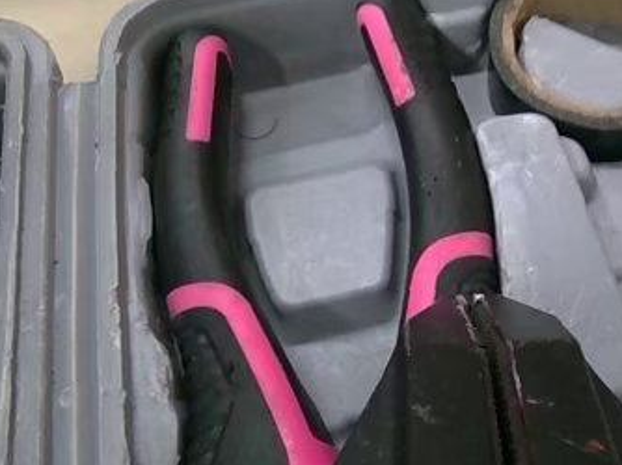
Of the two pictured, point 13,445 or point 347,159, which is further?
point 347,159

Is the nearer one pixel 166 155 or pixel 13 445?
pixel 13 445

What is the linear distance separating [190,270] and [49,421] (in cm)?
2.9

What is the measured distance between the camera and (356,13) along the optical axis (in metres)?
0.147

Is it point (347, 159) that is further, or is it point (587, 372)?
point (347, 159)

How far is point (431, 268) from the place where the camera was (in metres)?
0.109

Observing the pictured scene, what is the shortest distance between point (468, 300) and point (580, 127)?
0.045 meters

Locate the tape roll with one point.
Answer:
[609,131]

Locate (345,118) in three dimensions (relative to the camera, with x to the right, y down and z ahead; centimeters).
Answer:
(0.7, -2.1, 13.7)

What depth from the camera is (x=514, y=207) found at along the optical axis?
11.5cm

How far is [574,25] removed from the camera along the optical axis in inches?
5.43

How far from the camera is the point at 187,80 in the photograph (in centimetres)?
13.9

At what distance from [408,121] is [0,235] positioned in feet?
0.225

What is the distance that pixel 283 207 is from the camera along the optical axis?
127mm

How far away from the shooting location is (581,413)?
0.063 meters

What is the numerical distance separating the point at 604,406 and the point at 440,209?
5.4 centimetres

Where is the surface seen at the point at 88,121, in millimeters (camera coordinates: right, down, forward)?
(-39, -20, 136)

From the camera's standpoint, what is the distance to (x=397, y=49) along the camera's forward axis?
135 mm
